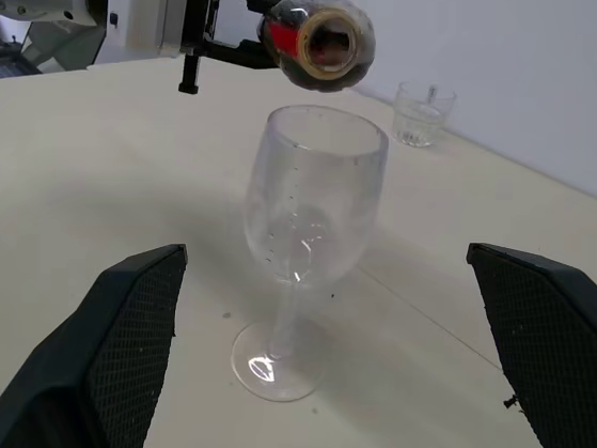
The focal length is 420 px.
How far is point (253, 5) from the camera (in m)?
0.252
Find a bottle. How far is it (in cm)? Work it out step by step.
Pixel: (317, 35)
Edges: (284, 71), (359, 8)
Apparent size = √((359 - 284)² + (71 - 8)²) = 98 px
True size ≈ 4.9 cm
Distance = focal length × true size / apparent size = 420 × 4.9 / 98 = 21.0 cm
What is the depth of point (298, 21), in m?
0.213
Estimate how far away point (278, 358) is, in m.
0.299
